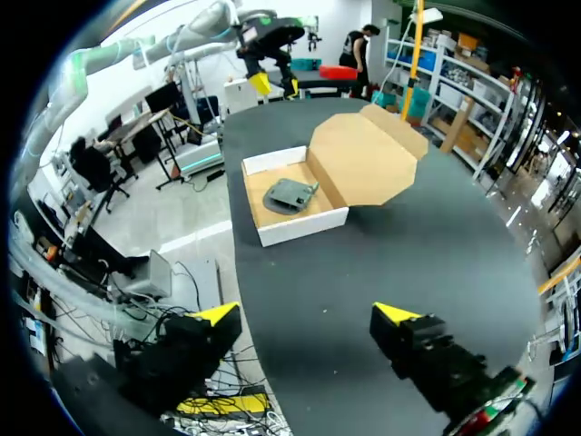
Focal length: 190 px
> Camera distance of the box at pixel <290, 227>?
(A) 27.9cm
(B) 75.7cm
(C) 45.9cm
(A) 27.9cm
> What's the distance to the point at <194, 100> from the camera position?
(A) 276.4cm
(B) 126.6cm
(B) 126.6cm
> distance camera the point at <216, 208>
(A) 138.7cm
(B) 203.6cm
(A) 138.7cm
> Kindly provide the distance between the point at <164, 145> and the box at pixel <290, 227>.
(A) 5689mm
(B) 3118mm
(B) 3118mm
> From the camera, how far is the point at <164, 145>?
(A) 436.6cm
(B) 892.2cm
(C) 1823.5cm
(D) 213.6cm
(D) 213.6cm
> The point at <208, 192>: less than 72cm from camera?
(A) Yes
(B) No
(B) No
